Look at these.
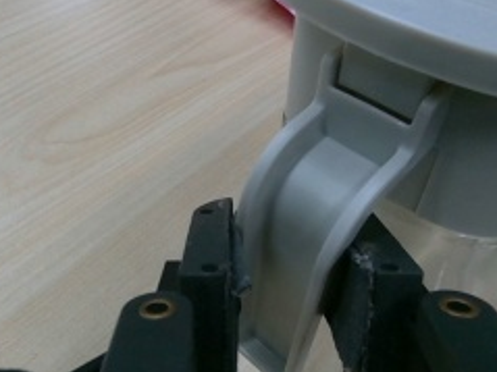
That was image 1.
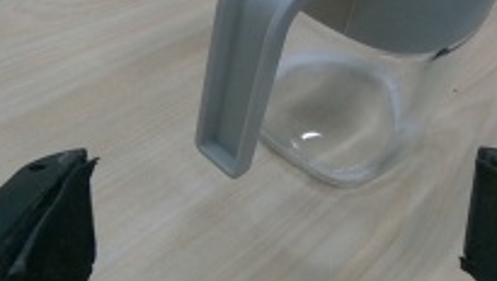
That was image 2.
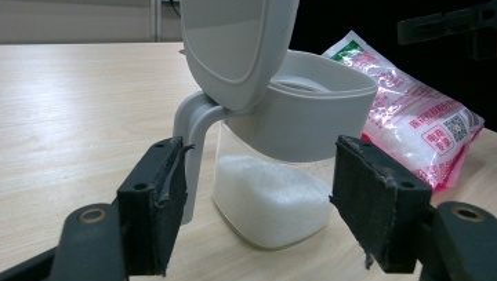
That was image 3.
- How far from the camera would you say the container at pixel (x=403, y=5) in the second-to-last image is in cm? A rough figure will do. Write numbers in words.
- fifteen centimetres
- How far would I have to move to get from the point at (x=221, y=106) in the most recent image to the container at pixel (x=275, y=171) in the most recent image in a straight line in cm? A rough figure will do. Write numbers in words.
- five centimetres
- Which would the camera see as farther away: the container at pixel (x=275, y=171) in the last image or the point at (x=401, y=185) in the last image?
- the container at pixel (x=275, y=171) in the last image
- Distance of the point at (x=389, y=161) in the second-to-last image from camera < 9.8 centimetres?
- no
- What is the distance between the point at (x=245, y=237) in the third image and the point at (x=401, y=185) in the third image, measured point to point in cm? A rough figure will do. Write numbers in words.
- thirteen centimetres
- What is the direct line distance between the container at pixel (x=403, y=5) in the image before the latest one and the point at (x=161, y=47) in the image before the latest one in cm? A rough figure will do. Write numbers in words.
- fourteen centimetres
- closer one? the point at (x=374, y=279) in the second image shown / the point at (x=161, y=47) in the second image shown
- the point at (x=374, y=279) in the second image shown
